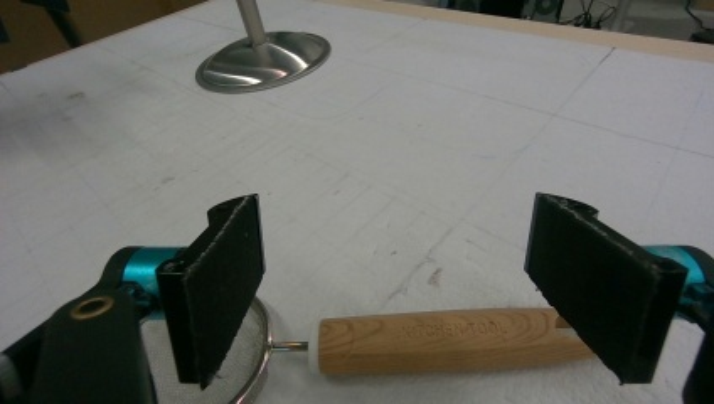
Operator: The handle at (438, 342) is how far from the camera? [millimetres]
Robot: About 134 mm.
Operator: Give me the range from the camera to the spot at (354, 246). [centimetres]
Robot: About 19.5 cm.
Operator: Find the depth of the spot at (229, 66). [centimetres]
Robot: About 37.8 cm.
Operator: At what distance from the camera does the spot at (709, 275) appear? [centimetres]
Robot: About 6.8 cm.
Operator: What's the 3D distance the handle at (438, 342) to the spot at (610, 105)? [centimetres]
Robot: About 22.6 cm.
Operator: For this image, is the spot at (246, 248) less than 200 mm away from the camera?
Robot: Yes.
